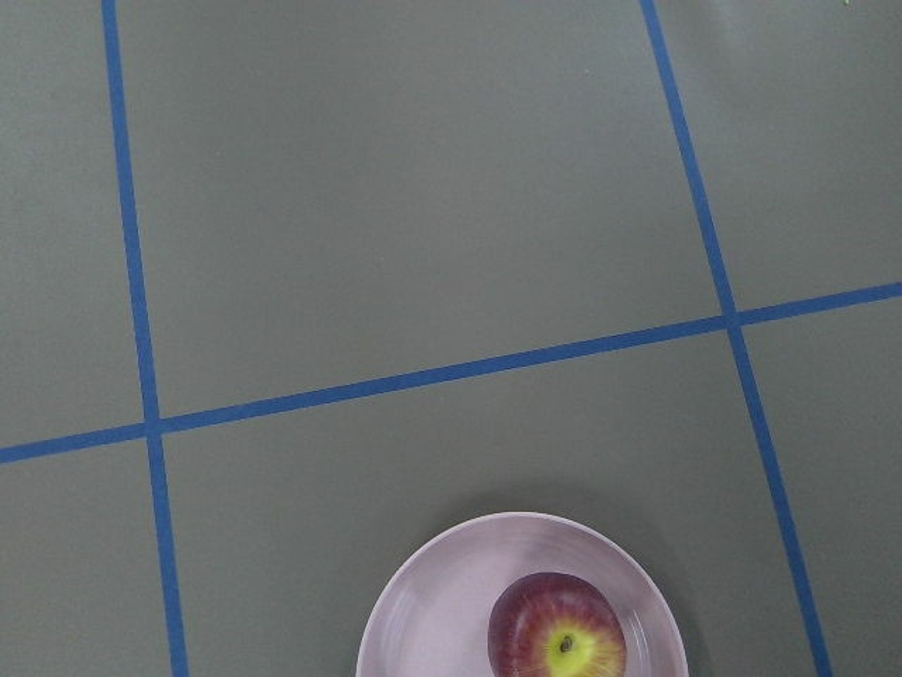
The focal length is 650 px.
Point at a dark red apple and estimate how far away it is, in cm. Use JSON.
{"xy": [553, 624], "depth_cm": 35.3}
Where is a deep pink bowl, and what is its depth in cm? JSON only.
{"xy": [427, 626], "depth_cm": 41.4}
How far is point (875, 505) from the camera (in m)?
0.438
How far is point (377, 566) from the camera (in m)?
0.426
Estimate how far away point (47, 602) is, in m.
0.418
